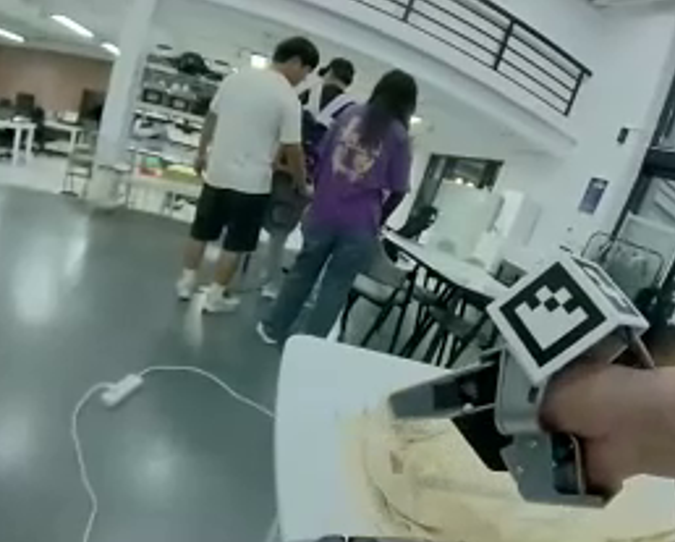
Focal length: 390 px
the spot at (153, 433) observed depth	1.30 meters
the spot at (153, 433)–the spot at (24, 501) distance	0.51 meters
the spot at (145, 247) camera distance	3.29 meters
